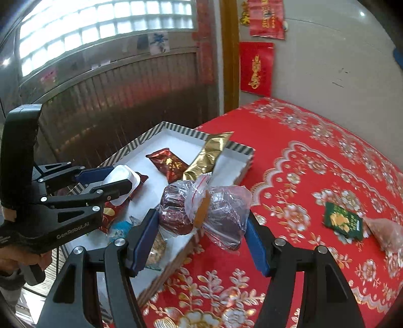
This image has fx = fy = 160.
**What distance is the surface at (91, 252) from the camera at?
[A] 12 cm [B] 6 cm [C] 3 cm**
[B] 6 cm

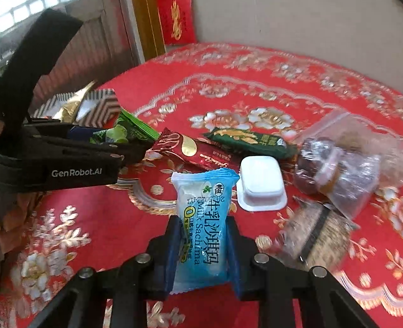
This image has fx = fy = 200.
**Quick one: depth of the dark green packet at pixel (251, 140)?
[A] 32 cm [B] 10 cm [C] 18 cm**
[C] 18 cm

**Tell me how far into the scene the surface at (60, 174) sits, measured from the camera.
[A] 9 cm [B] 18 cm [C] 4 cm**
[A] 9 cm

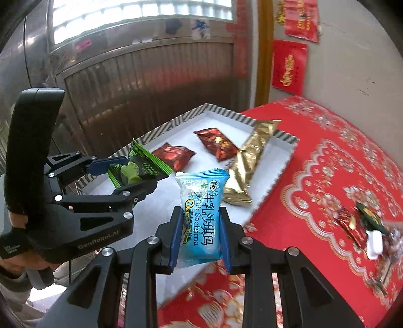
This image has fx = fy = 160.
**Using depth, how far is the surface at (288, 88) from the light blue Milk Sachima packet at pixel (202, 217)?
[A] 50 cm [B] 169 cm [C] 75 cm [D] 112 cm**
[C] 75 cm

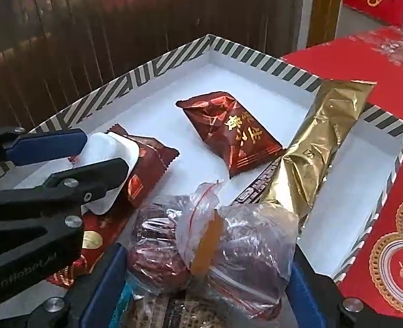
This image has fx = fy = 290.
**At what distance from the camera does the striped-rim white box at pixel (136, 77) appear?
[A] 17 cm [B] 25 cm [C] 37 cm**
[B] 25 cm

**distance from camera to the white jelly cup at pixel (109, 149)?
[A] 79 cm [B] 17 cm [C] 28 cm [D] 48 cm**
[B] 17 cm

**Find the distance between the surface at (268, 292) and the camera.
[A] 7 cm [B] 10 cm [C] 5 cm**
[B] 10 cm

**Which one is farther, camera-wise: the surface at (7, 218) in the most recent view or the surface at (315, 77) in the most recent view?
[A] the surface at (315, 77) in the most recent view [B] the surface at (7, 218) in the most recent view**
[A] the surface at (315, 77) in the most recent view

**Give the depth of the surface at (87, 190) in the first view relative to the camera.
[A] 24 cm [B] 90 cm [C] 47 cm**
[A] 24 cm

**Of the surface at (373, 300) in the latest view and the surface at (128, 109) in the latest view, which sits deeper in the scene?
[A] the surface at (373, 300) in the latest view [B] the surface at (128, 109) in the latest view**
[B] the surface at (128, 109) in the latest view

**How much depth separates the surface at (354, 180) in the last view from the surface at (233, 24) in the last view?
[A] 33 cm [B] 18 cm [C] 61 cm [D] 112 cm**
[A] 33 cm

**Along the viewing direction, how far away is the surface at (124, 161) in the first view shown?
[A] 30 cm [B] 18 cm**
[A] 30 cm

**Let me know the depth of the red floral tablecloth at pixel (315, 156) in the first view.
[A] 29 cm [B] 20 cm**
[A] 29 cm

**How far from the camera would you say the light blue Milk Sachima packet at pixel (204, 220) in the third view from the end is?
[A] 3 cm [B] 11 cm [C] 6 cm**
[B] 11 cm

